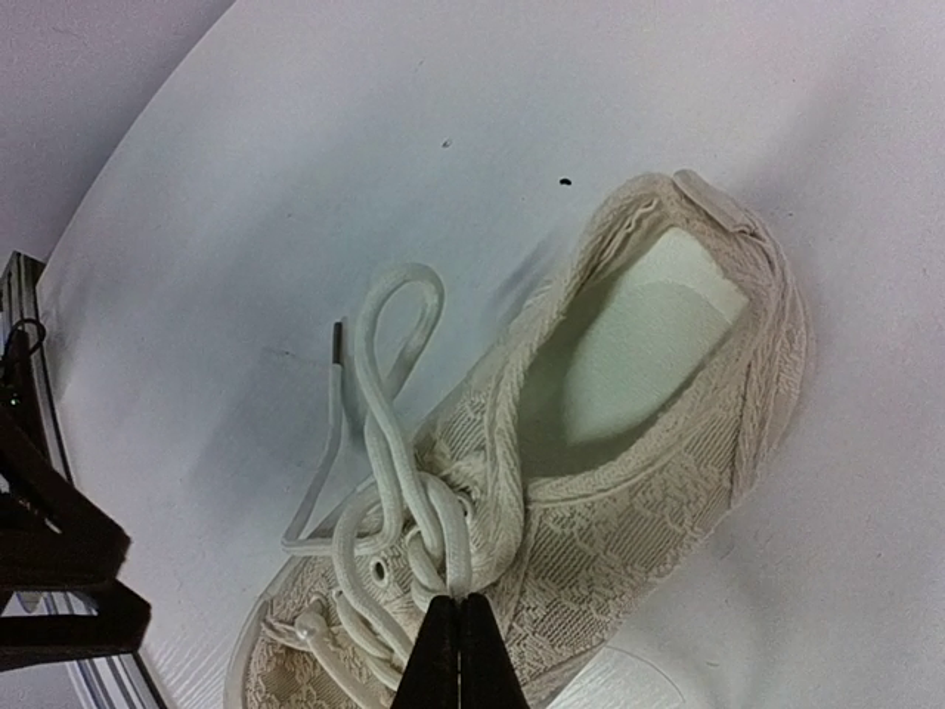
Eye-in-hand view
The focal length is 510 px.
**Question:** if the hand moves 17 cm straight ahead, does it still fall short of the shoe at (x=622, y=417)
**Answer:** No

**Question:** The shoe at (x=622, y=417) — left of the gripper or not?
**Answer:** No

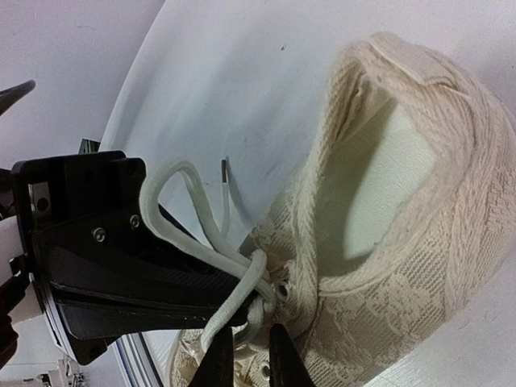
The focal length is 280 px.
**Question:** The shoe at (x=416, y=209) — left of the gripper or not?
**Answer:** No

